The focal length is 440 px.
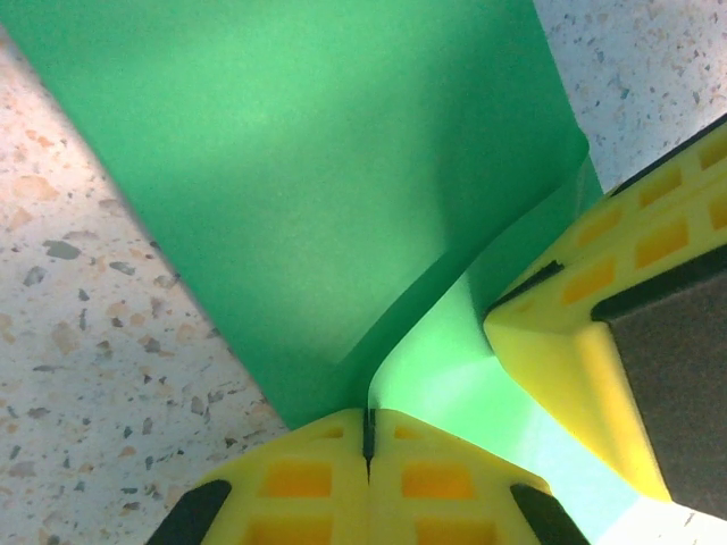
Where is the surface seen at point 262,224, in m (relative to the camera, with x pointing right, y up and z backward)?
(-0.019, 0.009, -0.083)

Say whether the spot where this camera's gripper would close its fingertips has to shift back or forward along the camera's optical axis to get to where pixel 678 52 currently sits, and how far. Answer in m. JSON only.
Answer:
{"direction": "forward", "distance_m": 0.022}

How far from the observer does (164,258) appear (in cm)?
7.8

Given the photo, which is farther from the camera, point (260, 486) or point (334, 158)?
point (334, 158)

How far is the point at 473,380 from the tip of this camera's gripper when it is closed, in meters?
0.027

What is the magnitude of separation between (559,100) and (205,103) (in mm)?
79

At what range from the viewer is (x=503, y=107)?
9.8cm

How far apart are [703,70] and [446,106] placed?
0.269ft

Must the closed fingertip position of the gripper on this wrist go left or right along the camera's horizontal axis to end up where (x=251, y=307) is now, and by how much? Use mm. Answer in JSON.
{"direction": "left", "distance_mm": 22}

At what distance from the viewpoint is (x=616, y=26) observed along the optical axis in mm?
108

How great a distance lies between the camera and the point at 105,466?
0.078 m

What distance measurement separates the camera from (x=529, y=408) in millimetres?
108

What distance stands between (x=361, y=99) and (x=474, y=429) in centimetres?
7.7

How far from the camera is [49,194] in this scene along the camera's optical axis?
2.80 inches

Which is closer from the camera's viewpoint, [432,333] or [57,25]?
[57,25]

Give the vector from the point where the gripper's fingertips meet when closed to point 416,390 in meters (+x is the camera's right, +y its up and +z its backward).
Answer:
(0.010, 0.009, -0.003)

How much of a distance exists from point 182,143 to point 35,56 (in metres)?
0.024

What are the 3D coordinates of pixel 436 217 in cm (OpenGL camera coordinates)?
(1.6, 1.2, -9.5)

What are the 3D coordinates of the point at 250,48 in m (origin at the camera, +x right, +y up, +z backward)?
(-0.020, 0.040, -0.079)

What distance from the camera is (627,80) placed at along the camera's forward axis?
0.363ft

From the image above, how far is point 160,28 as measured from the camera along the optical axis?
0.243ft

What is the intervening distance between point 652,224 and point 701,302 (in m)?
0.023

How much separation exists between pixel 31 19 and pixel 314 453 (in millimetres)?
81

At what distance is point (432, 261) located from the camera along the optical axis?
0.314 ft

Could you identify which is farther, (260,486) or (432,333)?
(432,333)
